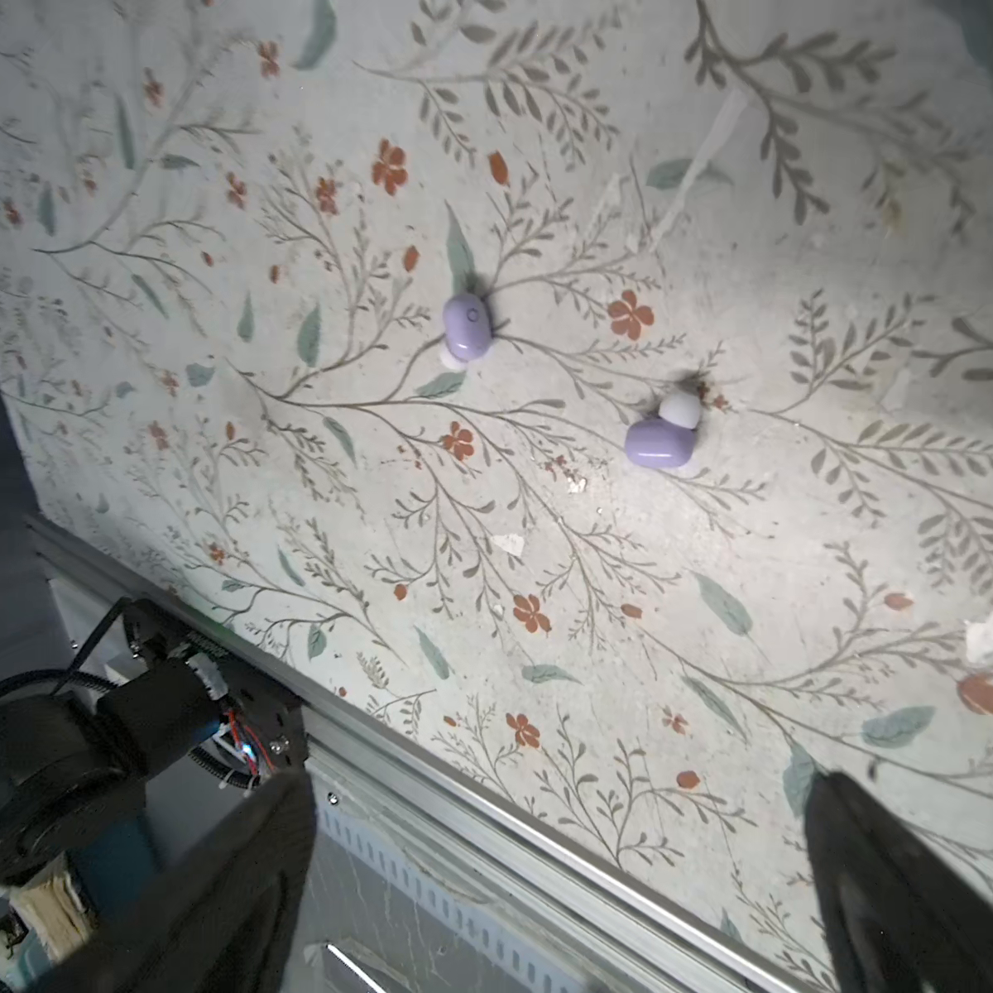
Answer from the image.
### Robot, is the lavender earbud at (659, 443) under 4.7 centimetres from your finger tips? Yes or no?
No

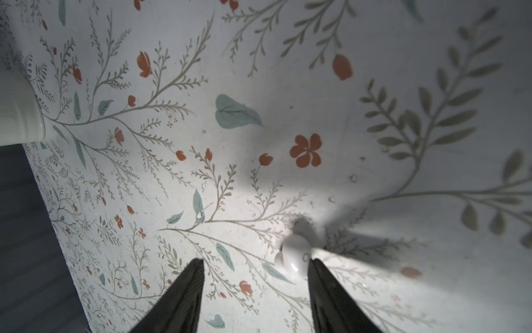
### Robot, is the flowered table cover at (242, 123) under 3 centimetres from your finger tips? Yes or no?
No

